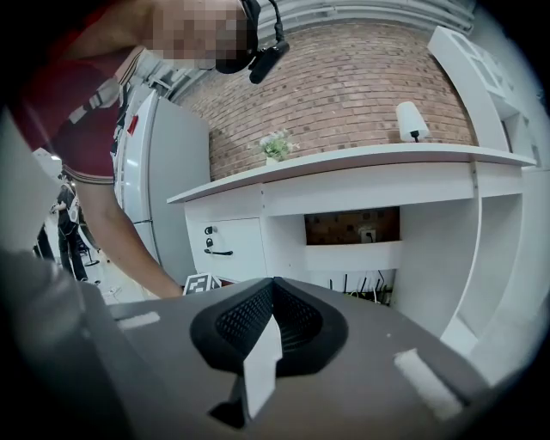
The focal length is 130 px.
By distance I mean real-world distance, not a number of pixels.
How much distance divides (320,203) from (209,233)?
0.295 m

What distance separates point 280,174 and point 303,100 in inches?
34.19

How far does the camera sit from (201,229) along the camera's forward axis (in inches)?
15.18

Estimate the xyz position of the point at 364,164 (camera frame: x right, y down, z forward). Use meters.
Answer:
(0.159, -0.092, 0.199)

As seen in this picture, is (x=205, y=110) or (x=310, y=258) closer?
(x=310, y=258)

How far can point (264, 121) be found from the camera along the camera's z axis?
829mm

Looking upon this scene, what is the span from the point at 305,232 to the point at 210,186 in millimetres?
606

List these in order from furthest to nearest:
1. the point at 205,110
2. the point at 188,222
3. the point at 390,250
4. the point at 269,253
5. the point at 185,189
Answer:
the point at 205,110 → the point at 185,189 → the point at 390,250 → the point at 188,222 → the point at 269,253

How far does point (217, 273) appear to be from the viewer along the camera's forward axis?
15.07 inches

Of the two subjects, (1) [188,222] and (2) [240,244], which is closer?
(2) [240,244]

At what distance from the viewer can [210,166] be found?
1059 mm

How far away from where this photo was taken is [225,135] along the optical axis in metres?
0.966

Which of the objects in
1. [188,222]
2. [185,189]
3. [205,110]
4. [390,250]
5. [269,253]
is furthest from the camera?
[205,110]

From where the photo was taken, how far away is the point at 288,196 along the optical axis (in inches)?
10.82

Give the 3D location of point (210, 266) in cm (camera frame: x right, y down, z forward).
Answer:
(-22.5, 17.4, 39.4)

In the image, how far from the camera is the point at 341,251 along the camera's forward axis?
0.621 m

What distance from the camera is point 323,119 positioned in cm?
68.5

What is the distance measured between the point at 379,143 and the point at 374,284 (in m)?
0.841

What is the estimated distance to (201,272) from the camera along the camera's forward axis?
42.3 cm

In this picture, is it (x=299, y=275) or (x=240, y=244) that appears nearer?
(x=240, y=244)

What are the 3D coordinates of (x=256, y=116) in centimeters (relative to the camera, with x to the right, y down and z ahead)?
(-15.4, -75.8, 84.4)

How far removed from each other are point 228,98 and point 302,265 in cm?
148.6

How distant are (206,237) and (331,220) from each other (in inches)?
25.85
